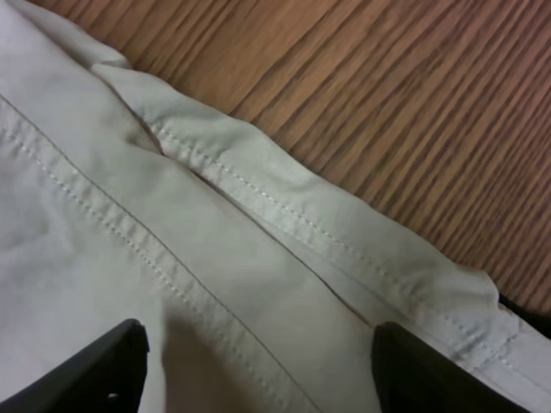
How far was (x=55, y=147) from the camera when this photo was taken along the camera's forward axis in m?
0.11

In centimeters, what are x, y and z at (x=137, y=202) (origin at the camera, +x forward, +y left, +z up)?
(10.7, 4.1, 0.1)

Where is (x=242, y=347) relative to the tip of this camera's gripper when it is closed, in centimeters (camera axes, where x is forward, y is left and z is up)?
(1.4, 0.5, -0.7)

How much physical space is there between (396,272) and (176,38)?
0.13 m

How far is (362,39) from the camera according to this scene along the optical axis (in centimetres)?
14.8

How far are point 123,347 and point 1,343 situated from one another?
60 millimetres

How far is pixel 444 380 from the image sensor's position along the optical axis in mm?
64

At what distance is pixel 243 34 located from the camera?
6.09 inches

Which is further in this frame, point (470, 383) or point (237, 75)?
point (237, 75)

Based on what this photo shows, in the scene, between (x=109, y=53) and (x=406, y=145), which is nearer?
(x=109, y=53)

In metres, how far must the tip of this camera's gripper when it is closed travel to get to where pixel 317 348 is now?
0.02

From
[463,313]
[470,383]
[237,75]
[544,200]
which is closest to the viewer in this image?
[470,383]

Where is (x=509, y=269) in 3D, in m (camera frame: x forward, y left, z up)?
(0.127, -0.078, -0.021)

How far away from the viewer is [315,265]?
0.364 feet

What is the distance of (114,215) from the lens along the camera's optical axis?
0.349 ft

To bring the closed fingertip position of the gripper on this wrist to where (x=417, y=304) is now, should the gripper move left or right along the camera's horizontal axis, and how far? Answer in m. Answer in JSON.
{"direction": "right", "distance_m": 0.044}

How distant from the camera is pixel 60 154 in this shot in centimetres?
10.6

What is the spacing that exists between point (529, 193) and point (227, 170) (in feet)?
0.34

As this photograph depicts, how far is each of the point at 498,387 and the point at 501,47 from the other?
11.7cm

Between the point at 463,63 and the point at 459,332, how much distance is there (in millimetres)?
98

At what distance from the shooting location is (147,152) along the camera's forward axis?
0.11 meters

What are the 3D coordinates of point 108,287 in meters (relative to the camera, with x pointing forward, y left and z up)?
(0.108, 0.050, -0.024)

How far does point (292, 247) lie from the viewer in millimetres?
112

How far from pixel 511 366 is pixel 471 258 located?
3.7 cm

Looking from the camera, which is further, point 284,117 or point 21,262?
point 284,117

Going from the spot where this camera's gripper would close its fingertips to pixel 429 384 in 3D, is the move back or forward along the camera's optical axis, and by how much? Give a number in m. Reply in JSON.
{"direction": "back", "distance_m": 0.028}

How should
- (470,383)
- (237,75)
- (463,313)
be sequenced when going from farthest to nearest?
(237,75) → (463,313) → (470,383)
